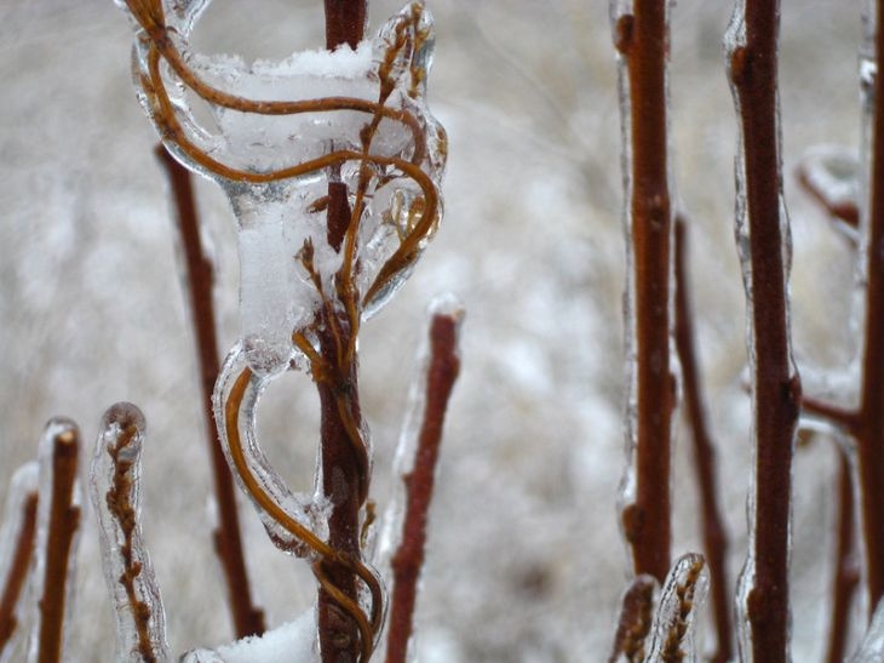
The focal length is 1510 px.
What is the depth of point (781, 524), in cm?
26.8
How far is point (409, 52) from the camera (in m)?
0.23
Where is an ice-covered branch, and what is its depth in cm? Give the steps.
Location: (207, 379)
Opposite edges: (160, 147), (244, 634)
Size in the image = sqrt((244 - 160)^2 + (634 - 147)^2) = 494 px
Real size: about 11.0 cm
Distance from the camera = focal length * real size / size in the image = 1510 * 11.0 / 494 = 33.6 cm
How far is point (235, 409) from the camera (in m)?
0.23
